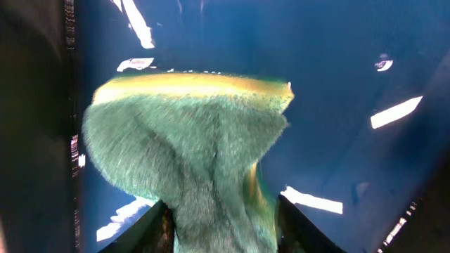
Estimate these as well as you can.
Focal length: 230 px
[request] Find the distance between the sponge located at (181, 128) and the camera. Report lengths in millimeters. No need to be exact.
[reply] 81 mm.
[request] How far above or below the gripper's pointing line is the sponge in the wrist camera image? Report lengths in millimeters. No need to be exact.
[reply] 36 mm up.
[request] The sponge, left of the hand or right of it?
[reply] Left.
